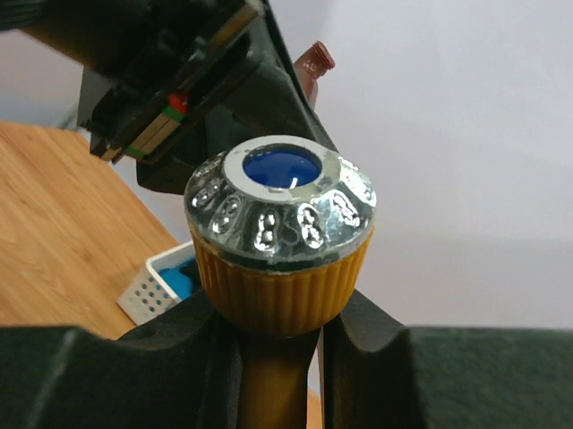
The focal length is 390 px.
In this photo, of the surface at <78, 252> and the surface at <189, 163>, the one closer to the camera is the surface at <189, 163>.
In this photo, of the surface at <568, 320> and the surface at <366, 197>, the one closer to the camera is the surface at <366, 197>.
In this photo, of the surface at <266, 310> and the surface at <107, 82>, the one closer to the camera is the surface at <266, 310>.
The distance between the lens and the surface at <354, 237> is 73 mm.
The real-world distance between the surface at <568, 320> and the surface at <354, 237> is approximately 825 mm.
